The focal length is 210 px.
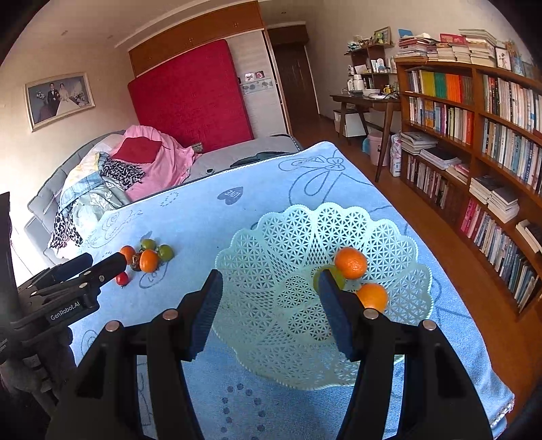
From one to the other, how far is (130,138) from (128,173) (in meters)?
0.81

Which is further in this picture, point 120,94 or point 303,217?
point 120,94

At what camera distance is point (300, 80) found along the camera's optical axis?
4456 mm

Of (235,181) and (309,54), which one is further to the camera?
(309,54)

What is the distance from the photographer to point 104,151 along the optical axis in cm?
151.0

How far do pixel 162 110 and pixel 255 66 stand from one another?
1.66 metres

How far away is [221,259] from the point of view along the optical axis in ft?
0.72

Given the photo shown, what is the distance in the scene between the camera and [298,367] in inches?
5.61

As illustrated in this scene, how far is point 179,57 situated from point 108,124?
1459 mm

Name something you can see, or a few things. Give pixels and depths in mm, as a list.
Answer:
- basket (288, 237): 271 mm

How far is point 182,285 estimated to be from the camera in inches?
11.39

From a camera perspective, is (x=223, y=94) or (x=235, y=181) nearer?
(x=235, y=181)

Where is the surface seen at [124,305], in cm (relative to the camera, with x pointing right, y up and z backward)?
(-24.6, -14.3, -27.2)

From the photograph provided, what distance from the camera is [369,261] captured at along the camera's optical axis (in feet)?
0.75

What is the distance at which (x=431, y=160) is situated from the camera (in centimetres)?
115.9

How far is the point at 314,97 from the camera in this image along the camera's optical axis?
4721mm

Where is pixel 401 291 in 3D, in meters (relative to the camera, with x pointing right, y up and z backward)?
(0.135, -0.070, -0.172)

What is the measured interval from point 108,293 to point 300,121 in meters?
5.07
